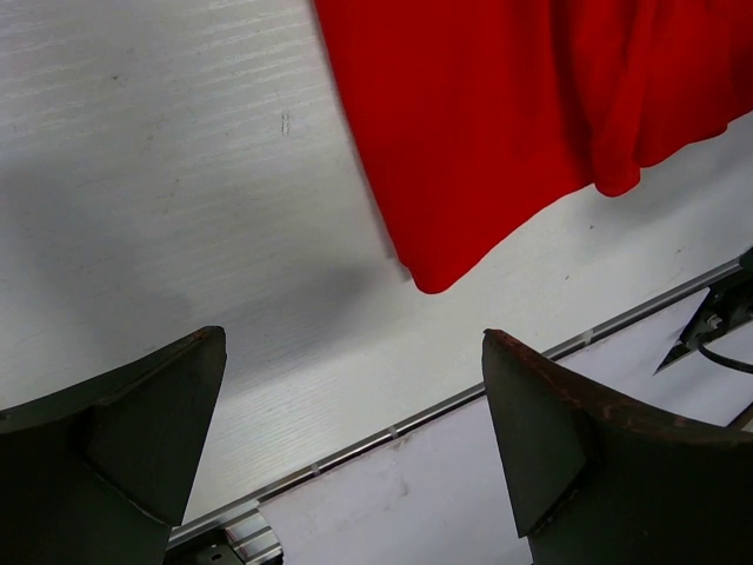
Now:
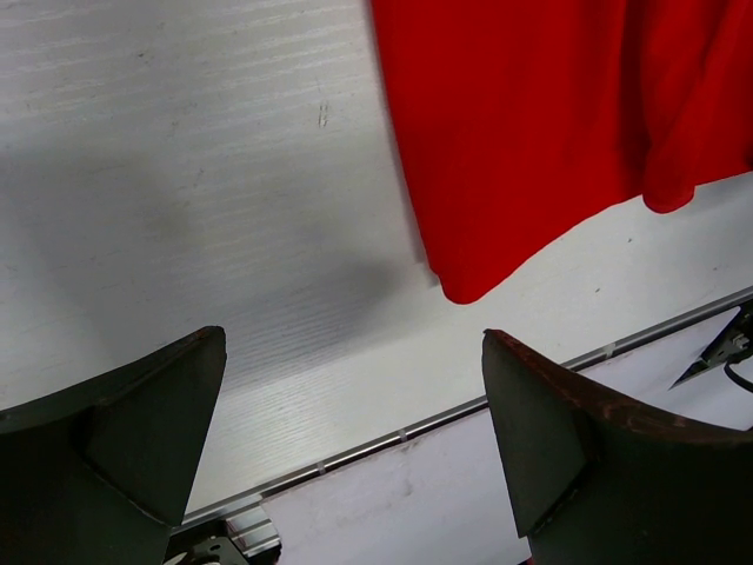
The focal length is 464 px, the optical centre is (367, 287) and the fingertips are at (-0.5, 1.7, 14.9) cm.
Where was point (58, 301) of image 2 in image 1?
[53, 310]
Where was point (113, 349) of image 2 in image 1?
[109, 354]
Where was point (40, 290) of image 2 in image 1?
[36, 299]
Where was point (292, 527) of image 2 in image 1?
[292, 533]
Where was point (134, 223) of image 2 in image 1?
[118, 232]
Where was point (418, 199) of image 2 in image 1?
[381, 197]
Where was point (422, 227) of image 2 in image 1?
[390, 225]
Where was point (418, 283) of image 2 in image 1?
[392, 279]
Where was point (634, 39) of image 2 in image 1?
[563, 37]
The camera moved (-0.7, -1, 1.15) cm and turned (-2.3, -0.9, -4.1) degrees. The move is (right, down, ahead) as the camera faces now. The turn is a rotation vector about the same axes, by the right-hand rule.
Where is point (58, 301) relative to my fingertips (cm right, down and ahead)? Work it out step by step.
Same point in image 1: (53, 310)
Lens distortion: small
With the camera's turn undone = (53, 310) rotated by (2.3, 0.9, 4.1) degrees = (63, 269)
Shift in y = 269 - 301 = -32 px
Pixels from centre = 269 - 287 = -18 px
Depth = (focal length * move down - pixels from centre * move ahead) / shift = (464 * (-1) - (-18) * 1.15) / (-32) = (-464 - (-20.7)) / (-32) = -443.3 / (-32) = 13.9 cm
Right of the camera = (x - centre x) * depth / focal length = (58 - 367) * 13.9 / 464 = -9.3 cm
Down from the camera = (y - centre y) * depth / focal length = (301 - 287) * 13.9 / 464 = 0.4 cm
Offset = (right, down, depth) - fingertips = (-9.3, 0.4, 13.9) - (-0.5, 1.7, 14.9) = (-8.8, -1.3, -1.0) cm
Between the fingers? no
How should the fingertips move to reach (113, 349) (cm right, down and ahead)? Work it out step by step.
Same point in image 1: (109, 354)
Lens distortion: small
With the camera's turn undone = (109, 354) rotated by (2.3, 0.9, 4.1) degrees = (116, 317)
Shift in y = 317 - 349 = -32 px
Pixels from centre = 317 - 287 = 30 px
Depth = (focal length * move down - pixels from centre * move ahead) / shift = (464 * (-1) - 30 * 1.15) / (-32) = (-464 - 34.5) / (-32) = -498.5 / (-32) = 15.6 cm
Right of the camera = (x - centre x) * depth / focal length = (113 - 367) * 15.6 / 464 = -8.5 cm
Down from the camera = (y - centre y) * depth / focal length = (349 - 287) * 15.6 / 464 = 2.1 cm
Offset = (right, down, depth) - fingertips = (-8.5, 2.1, 15.6) - (-0.5, 1.7, 14.9) = (-8.0, 0.4, 0.7) cm
Between the fingers? no
